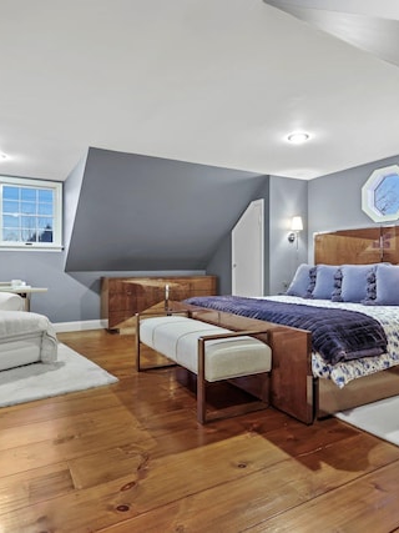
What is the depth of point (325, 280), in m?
3.953
